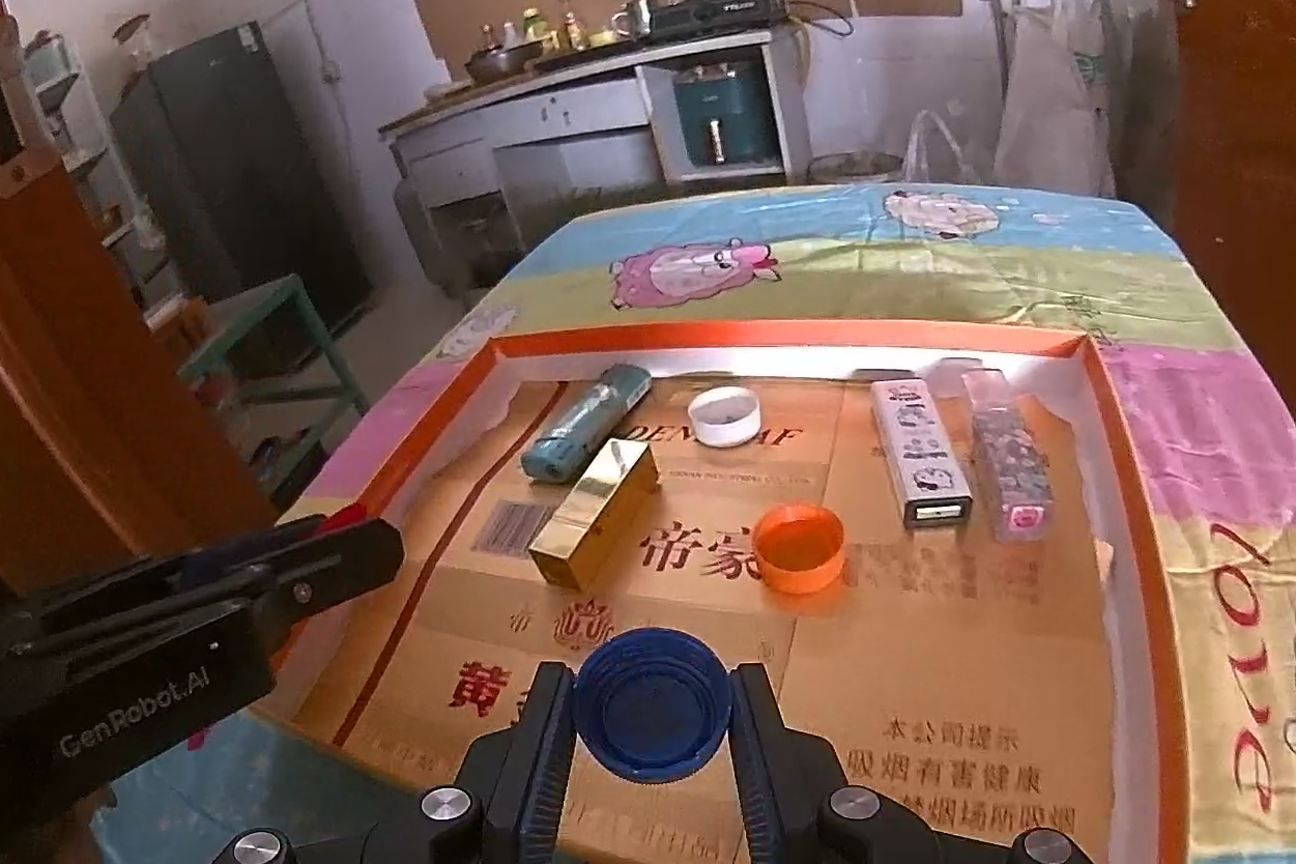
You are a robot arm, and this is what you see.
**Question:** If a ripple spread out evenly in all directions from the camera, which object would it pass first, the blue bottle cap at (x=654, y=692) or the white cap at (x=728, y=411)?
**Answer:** The blue bottle cap.

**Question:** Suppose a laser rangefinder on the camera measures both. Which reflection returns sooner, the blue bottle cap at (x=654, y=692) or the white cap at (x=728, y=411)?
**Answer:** The blue bottle cap.

